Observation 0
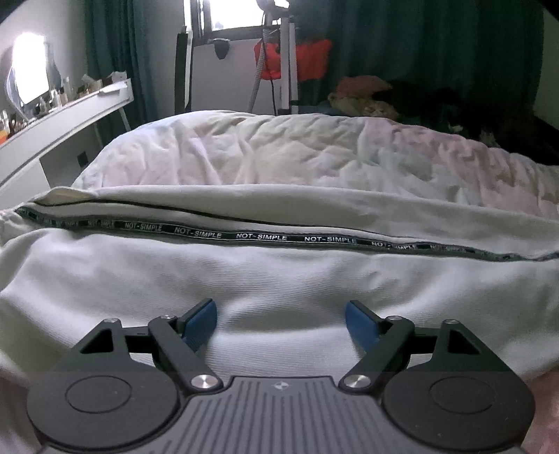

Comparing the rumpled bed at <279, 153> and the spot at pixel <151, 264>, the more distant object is the rumpled bed at <279, 153>.
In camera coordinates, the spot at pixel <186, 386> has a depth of 57mm.
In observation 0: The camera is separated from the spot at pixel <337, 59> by 1061mm.
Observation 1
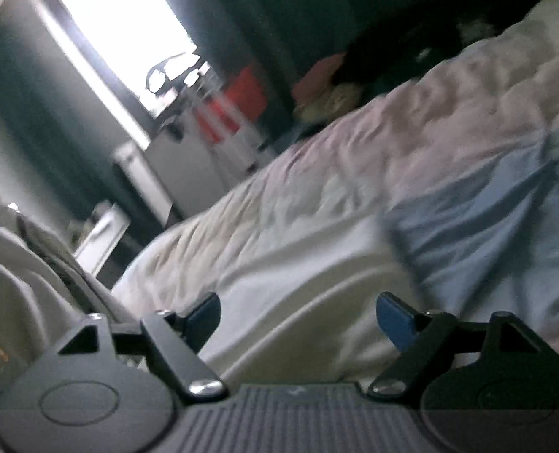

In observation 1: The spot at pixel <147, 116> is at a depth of 1647mm.
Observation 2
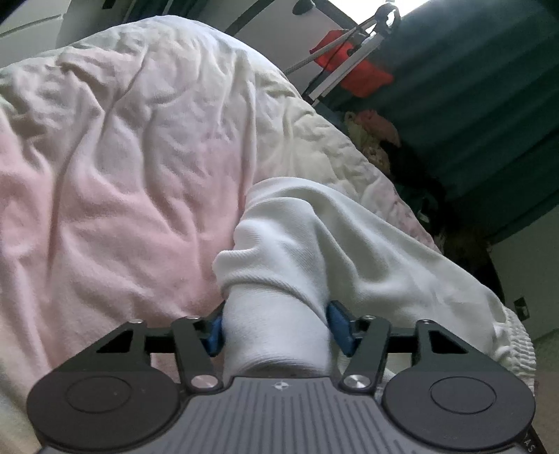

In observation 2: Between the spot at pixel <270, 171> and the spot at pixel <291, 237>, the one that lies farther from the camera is the spot at pixel <270, 171>.
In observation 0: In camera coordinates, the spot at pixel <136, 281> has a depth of 157mm.
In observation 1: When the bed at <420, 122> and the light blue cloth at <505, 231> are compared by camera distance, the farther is the bed.
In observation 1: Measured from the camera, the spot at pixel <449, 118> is 364mm away.
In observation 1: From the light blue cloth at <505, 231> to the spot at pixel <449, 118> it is 233mm.
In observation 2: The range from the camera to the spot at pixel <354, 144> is 1053mm.
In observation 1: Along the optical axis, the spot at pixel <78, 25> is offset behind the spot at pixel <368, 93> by 357mm.
